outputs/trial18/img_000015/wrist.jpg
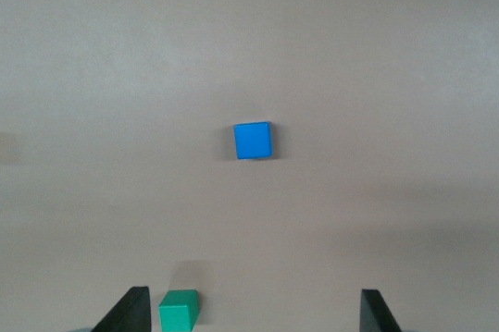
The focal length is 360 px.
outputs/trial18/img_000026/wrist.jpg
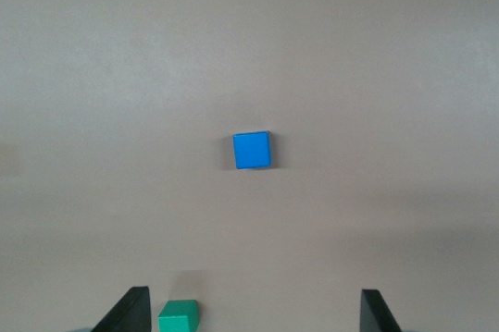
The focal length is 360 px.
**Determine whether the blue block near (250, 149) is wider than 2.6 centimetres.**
yep

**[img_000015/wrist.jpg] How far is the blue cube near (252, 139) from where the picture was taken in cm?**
Roughly 51.6 centimetres from the viewpoint.

